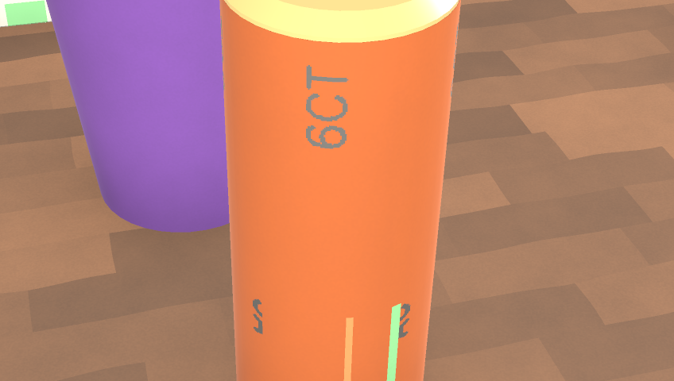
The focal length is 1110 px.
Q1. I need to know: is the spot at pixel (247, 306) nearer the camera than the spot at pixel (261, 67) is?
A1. nope

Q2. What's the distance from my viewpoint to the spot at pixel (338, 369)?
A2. 28 cm

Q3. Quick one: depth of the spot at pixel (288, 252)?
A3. 26 cm

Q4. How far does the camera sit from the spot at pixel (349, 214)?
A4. 25 cm

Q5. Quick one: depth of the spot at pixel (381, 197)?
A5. 25 cm

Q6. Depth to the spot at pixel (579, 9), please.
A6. 51 cm

